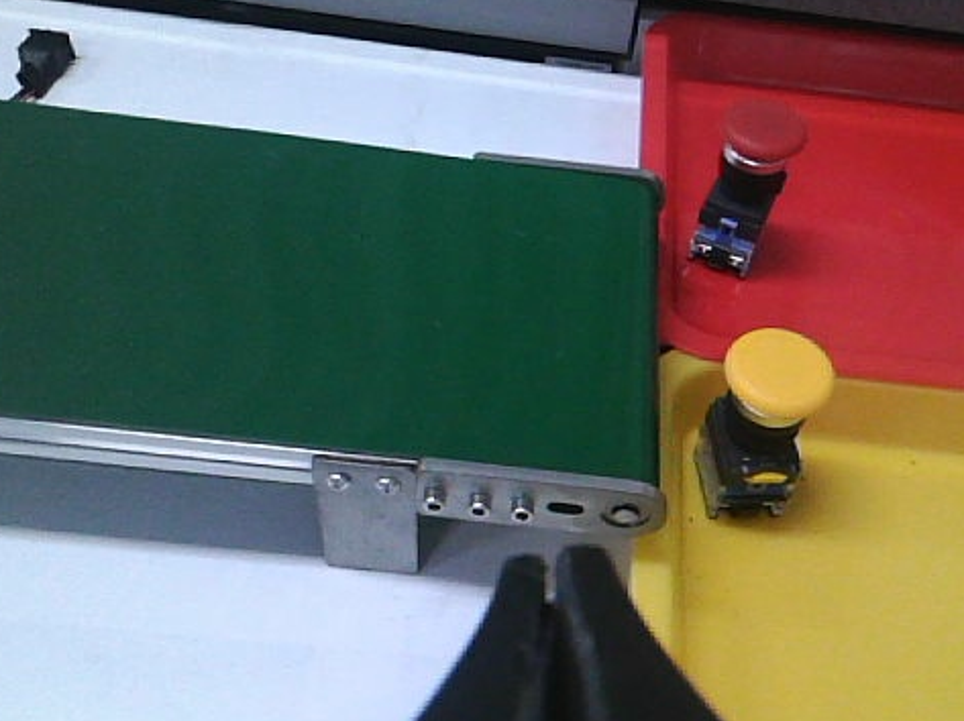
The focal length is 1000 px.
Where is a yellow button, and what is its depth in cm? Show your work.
Position in the image: (775, 369)
Opposite edges: (754, 333), (806, 416)
Size in pixels = √((806 − 754)² + (416 − 333)²) = 98 px
Real size ≈ 3.5 cm
Distance = focal length × real size ÷ size in pixels = 1000 × 3.5 ÷ 98 = 35.7 cm
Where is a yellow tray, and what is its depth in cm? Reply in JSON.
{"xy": [956, 646], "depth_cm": 36.6}
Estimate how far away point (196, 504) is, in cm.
37.8
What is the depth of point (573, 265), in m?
0.38
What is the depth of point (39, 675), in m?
0.33
